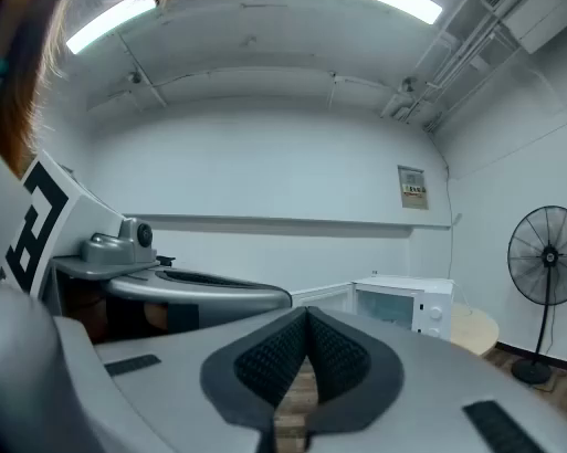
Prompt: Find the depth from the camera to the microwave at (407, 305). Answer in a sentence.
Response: The depth is 0.67 m.

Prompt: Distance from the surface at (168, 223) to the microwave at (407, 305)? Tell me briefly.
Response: Around 2.28 m, point to point.

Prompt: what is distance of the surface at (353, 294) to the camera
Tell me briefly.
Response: Looks like 0.73 m.

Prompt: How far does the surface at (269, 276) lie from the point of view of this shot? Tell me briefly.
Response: Close to 1.68 m.

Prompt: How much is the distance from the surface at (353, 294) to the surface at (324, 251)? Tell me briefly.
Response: Straight line: 0.98 m.

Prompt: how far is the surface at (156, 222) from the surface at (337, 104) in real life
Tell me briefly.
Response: Around 2.69 m.

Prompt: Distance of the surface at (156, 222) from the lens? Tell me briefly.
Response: Close to 1.78 m.

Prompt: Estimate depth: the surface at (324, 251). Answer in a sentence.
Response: The camera is 1.70 m from the surface at (324, 251).

